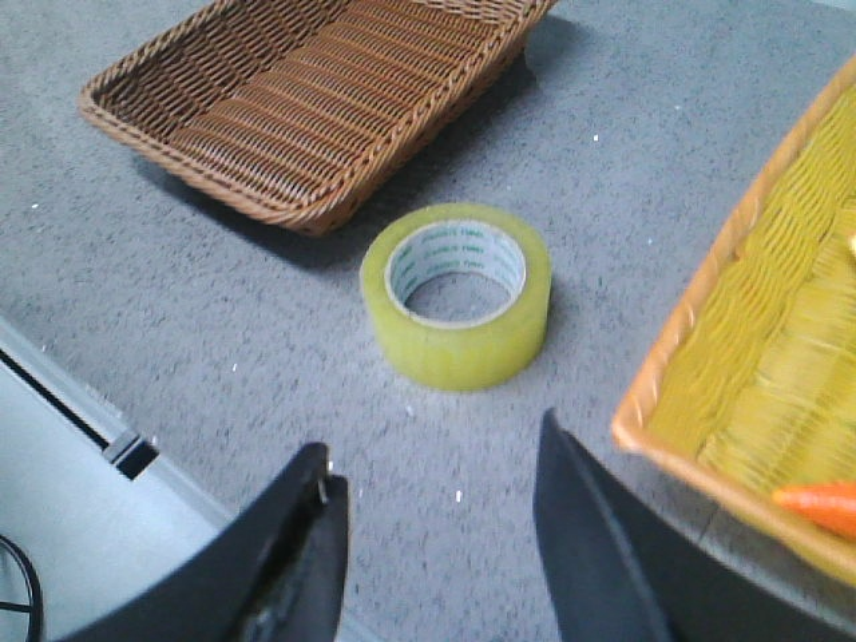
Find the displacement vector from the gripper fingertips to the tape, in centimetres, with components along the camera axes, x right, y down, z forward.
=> (1.8, -7.4, 29.4)
